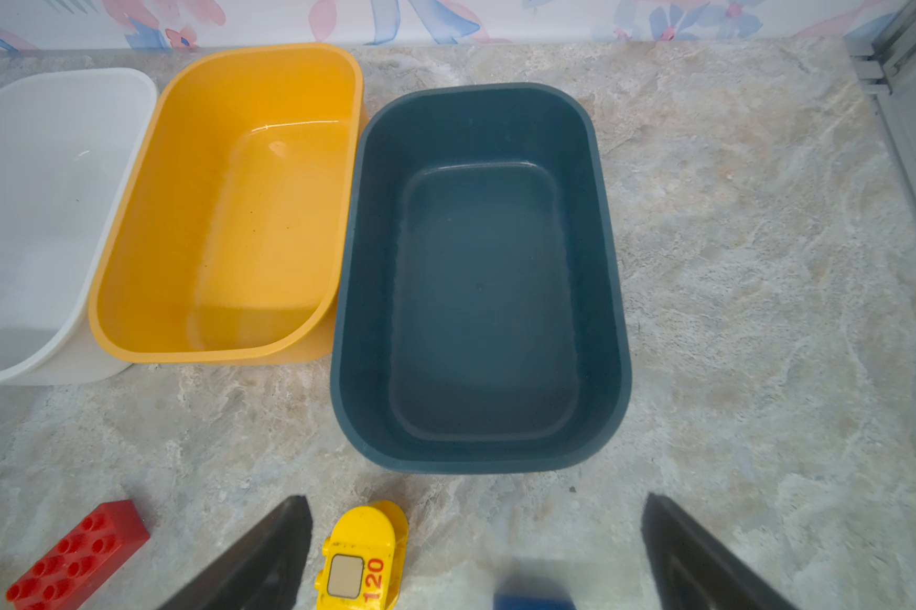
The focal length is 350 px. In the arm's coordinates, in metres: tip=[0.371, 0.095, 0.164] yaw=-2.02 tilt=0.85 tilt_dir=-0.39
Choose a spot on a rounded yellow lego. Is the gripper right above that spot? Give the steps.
Rounded yellow lego: at (358, 581)
Spot straight below the gripper: (488, 486)
Offset right in the picture ≈ -0.071 m
Offset up in the picture ≈ -0.044 m
Picture right, in the arm's axes = (cos(yaw), sin(yaw)) = (cos(-2.02), sin(-2.02)) = (-0.434, -0.901)
Picture up, in the arm's axes = (-sin(yaw), cos(yaw)) = (0.901, -0.434)
Move = offset right * picture right + offset up * picture up = -0.071 * (-0.434, -0.901) + (-0.044) * (0.901, -0.434) = (-0.009, 0.083) m
Goal = tip + move = (0.371, 0.095) + (-0.009, 0.083) = (0.362, 0.178) m
Distance to move = sqrt((-0.009)^2 + 0.083^2) = 0.083 m
Lined up (within 0.02 m)? 0.083 >= 0.02, so no
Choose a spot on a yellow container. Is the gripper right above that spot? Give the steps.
Yellow container: at (222, 258)
Spot straight below the gripper: (488, 486)
Offset right in the picture ≈ -0.223 m
Offset up in the picture ≈ 0.165 m
Picture right, in the arm's axes = (cos(yaw), sin(yaw)) = (cos(-2.02), sin(-2.02)) = (-0.434, -0.901)
Picture up, in the arm's axes = (-sin(yaw), cos(yaw)) = (0.901, -0.434)
Move = offset right * picture right + offset up * picture up = -0.223 * (-0.434, -0.901) + 0.165 * (0.901, -0.434) = (0.245, 0.129) m
Goal = tip + move = (0.371, 0.095) + (0.245, 0.129) = (0.616, 0.224) m
Distance to move = sqrt(0.245^2 + 0.129^2) = 0.277 m
Lined up (within 0.02 m)? 0.277 >= 0.02, so no
